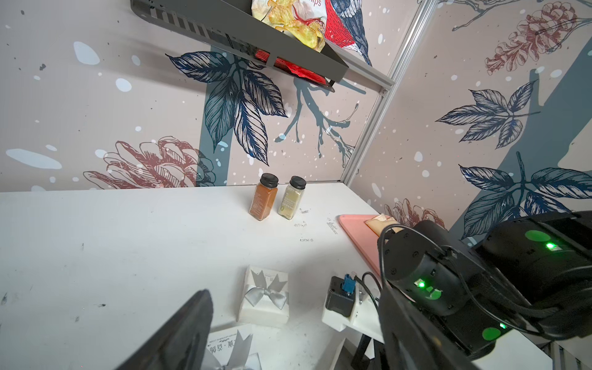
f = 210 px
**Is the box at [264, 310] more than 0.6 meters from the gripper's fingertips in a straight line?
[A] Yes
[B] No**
[B]

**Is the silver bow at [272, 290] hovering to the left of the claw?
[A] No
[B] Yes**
[B]

